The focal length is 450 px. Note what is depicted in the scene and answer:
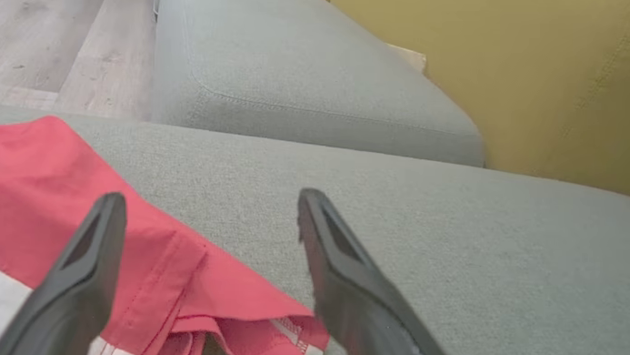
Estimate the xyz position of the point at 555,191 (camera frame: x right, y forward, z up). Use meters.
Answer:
(0.293, 0.630, -0.017)

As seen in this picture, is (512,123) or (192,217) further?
(512,123)

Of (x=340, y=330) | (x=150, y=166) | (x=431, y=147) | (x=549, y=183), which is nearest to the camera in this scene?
(x=340, y=330)

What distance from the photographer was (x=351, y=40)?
1033 millimetres

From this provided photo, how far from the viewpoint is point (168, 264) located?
0.208 m

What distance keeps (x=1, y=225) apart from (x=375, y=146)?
2.131ft

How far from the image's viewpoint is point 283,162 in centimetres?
44.9

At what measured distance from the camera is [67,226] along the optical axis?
0.604ft

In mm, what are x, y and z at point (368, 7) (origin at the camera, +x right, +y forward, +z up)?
(158, 1410, 517)

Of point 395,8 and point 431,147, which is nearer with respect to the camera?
point 431,147

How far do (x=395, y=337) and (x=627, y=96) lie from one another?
86.0 cm

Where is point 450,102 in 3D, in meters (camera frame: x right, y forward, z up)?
(0.256, 0.944, 0.147)

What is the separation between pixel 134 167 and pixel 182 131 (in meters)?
0.105

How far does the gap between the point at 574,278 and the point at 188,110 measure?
513 mm

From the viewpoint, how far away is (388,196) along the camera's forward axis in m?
0.452

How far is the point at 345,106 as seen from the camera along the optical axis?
2.456 ft

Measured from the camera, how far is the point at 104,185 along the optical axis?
24.0 cm

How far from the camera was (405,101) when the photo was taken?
2.699 ft

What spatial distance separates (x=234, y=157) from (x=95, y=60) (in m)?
1.222

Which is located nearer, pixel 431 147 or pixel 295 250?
pixel 295 250

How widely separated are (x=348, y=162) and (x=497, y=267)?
6.73 inches

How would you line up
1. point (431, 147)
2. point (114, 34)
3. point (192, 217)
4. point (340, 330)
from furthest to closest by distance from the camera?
point (114, 34)
point (431, 147)
point (192, 217)
point (340, 330)

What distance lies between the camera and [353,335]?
0.079m
